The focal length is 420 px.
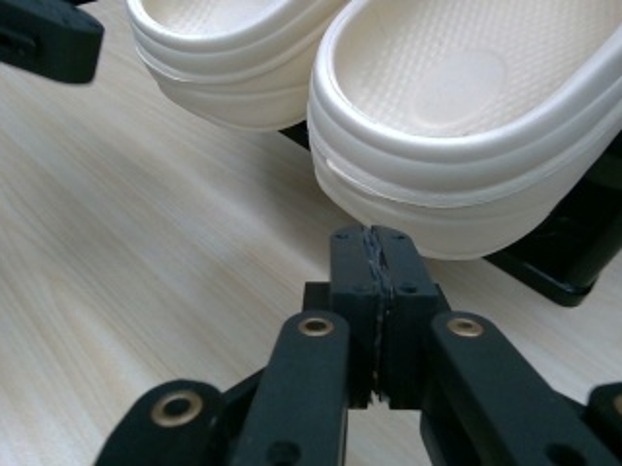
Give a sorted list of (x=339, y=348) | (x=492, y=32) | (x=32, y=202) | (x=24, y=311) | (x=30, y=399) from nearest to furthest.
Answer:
(x=339, y=348), (x=492, y=32), (x=30, y=399), (x=24, y=311), (x=32, y=202)

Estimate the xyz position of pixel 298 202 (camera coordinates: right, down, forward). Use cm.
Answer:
(-0.8, -1.9, 27.4)

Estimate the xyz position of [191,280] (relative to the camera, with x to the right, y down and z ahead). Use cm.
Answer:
(-6.4, 2.6, 23.2)

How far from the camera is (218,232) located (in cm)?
25.6

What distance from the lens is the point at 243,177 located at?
0.288 metres

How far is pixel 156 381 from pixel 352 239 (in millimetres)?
140

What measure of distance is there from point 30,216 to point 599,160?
0.976 ft

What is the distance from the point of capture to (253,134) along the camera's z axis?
320mm

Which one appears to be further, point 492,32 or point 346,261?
point 492,32

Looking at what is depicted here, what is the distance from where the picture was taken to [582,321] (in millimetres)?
223

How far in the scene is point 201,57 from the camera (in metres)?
0.157

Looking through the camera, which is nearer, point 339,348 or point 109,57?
point 339,348

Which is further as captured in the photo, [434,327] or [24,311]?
[24,311]

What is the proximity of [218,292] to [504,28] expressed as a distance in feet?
0.595

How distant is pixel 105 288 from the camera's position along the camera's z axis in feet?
0.746

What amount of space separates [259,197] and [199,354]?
0.361 feet

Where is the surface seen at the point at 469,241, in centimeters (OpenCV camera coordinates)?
(5.3, 0.3, 13.8)

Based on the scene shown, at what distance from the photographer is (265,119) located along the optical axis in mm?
183

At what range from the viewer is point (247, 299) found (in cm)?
22.6

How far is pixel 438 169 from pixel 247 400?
0.083 metres

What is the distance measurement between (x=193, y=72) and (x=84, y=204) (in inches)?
5.73

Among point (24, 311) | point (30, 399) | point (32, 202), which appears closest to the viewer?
point (30, 399)

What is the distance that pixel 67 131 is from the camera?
0.313 metres
